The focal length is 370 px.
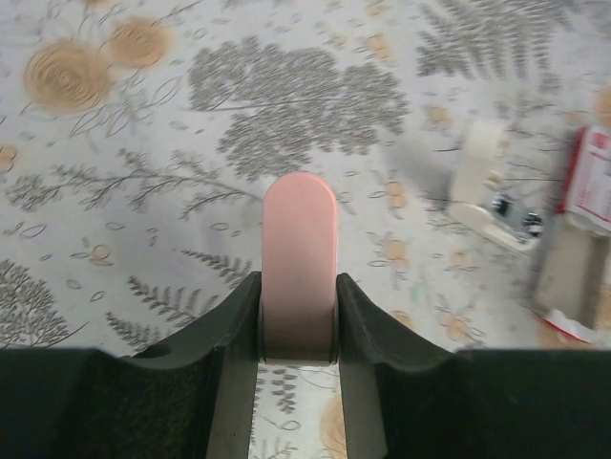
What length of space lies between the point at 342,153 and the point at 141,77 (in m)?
0.118

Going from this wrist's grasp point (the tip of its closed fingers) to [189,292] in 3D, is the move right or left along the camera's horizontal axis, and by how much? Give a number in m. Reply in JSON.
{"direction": "left", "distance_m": 0.056}

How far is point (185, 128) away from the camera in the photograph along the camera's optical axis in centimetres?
20.0

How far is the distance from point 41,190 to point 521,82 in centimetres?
30.3

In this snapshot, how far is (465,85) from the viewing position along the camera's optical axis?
24.6 centimetres

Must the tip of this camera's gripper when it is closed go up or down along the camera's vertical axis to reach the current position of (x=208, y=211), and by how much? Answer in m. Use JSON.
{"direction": "up", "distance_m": 0.030}

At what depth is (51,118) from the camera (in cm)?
18.6

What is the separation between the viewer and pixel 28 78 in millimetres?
186

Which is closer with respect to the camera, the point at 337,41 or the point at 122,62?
the point at 122,62

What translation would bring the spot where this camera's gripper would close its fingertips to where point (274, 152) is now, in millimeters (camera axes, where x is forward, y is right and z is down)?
(60, -15, -65)

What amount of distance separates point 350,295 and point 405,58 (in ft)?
0.614

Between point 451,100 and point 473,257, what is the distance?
0.103 meters

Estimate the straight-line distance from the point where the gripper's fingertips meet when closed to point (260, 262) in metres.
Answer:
0.053

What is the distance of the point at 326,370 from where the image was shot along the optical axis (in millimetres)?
197

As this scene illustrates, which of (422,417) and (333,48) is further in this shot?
(333,48)

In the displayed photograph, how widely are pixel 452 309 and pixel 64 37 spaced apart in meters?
0.261

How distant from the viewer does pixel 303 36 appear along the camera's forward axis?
0.224 meters

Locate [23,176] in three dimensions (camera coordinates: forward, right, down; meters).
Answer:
(0.179, -0.139, -0.028)

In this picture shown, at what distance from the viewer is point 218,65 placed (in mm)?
210

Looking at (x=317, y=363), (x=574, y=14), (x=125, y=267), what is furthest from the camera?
(x=574, y=14)

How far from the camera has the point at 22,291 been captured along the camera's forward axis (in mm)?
172

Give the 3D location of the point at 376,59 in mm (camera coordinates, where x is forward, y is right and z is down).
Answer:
(234, 44, -110)

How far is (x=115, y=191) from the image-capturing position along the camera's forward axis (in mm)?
187

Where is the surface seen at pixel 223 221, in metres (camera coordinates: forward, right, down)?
(0.197, -0.044, -0.007)

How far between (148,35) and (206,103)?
0.049 meters

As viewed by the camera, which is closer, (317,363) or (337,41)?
(317,363)

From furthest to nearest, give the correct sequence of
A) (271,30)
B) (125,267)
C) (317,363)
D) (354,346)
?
(271,30), (125,267), (317,363), (354,346)
